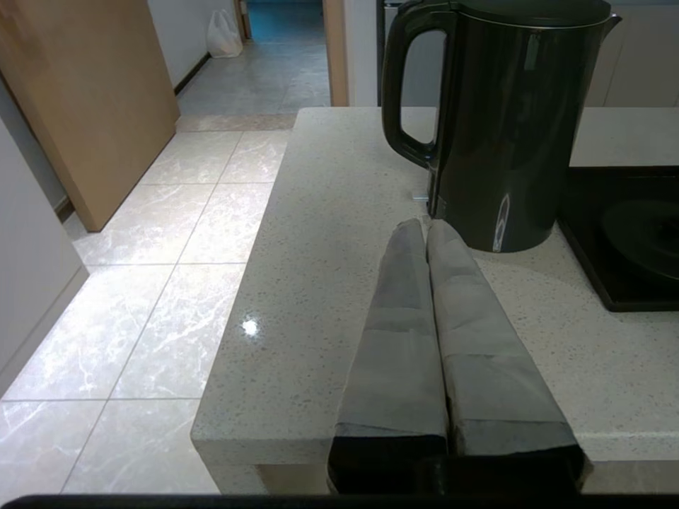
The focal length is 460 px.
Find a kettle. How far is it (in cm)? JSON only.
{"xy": [524, 43], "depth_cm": 35.2}
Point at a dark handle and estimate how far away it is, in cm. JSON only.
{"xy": [414, 150], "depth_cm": 46.5}
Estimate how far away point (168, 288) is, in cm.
172.1
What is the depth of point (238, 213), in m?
2.113
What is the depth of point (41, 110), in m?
1.632
